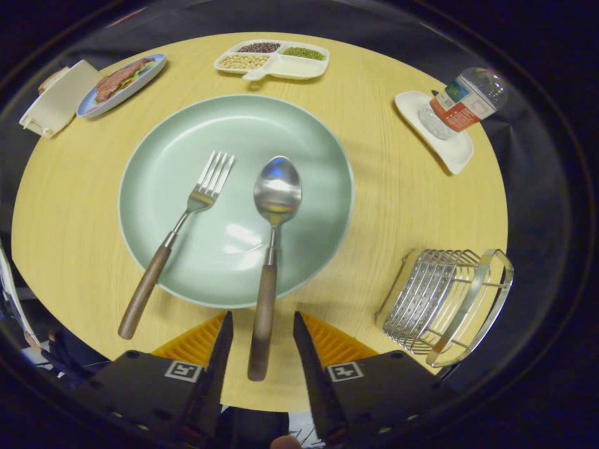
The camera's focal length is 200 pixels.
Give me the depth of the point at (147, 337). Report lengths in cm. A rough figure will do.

13

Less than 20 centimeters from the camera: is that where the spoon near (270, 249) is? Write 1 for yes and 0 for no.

1

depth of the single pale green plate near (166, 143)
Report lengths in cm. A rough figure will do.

15

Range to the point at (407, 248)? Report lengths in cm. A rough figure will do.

18

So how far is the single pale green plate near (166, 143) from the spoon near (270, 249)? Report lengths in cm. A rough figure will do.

16

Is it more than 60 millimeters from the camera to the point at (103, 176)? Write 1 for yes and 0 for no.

1

